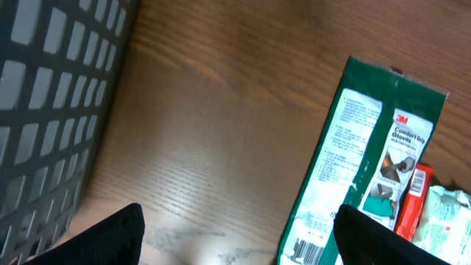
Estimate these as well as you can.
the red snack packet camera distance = 0.303 metres.
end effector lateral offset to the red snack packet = Right by 0.223 metres.
